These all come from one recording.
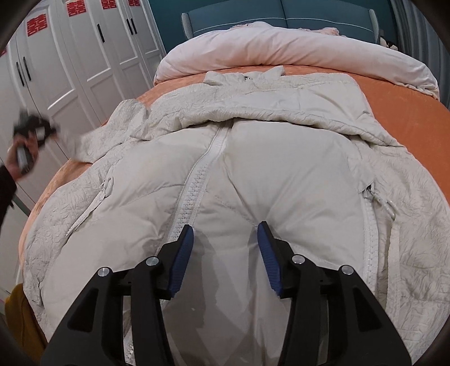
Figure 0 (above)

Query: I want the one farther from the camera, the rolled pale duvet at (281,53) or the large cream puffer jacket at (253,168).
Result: rolled pale duvet
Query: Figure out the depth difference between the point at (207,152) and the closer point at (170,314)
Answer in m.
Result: 0.10
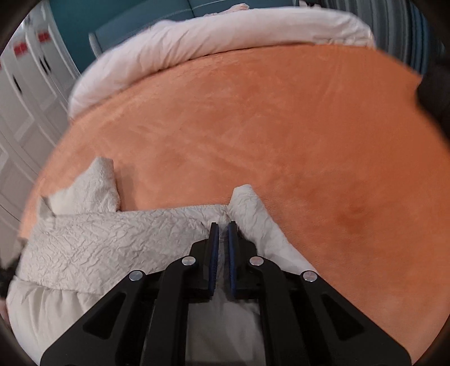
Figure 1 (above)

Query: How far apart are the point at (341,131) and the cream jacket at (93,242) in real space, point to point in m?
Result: 0.29
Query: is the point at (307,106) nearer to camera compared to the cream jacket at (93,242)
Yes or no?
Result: No
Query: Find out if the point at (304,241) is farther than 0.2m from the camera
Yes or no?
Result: No
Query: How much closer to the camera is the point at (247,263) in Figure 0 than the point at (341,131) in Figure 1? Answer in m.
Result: 0.05
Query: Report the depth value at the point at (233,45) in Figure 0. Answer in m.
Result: 0.59
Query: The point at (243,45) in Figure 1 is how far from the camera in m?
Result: 0.46
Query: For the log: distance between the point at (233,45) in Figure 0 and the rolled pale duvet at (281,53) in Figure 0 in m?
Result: 0.22
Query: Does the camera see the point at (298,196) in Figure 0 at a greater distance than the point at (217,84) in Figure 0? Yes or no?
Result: No
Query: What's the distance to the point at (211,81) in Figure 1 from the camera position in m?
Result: 0.31
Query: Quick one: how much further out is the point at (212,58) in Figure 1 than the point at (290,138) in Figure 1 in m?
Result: 0.29
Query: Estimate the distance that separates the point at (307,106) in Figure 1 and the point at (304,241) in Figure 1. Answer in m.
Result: 0.18
